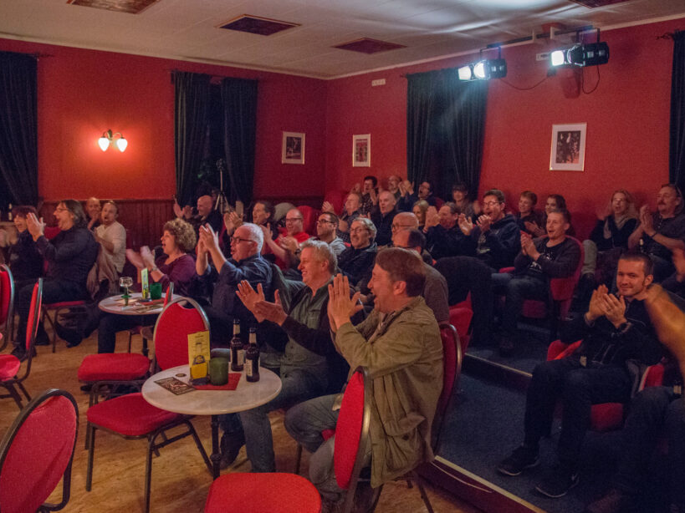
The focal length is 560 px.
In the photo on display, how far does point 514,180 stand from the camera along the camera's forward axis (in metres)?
7.74

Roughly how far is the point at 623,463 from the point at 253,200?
7964 mm

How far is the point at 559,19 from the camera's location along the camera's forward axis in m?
6.31

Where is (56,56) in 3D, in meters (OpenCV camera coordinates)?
(-4.02, -2.81, 7.80)

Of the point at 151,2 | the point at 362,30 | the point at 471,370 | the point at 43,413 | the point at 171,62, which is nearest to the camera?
the point at 43,413

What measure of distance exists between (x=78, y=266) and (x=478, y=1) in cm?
475

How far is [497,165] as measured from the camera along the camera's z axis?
7954 mm

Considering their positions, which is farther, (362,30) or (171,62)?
(171,62)

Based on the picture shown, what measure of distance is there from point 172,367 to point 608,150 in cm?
573

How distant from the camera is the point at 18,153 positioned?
7634 mm

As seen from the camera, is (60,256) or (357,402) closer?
(357,402)

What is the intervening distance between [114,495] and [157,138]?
6890 millimetres

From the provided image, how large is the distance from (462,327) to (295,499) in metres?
1.88

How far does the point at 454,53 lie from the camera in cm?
823

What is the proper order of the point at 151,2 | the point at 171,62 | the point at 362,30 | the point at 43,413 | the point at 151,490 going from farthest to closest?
the point at 171,62
the point at 362,30
the point at 151,2
the point at 151,490
the point at 43,413

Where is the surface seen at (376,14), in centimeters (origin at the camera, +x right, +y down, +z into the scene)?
(37, -264, 612)

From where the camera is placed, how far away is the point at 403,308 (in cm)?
255

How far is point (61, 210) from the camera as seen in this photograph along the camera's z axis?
538 centimetres

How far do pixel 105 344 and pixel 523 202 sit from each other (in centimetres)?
497

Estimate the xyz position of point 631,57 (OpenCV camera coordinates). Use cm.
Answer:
(326, -225, 637)

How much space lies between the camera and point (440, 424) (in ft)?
8.58

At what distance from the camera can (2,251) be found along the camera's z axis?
6.31 meters

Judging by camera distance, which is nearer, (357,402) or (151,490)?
(357,402)
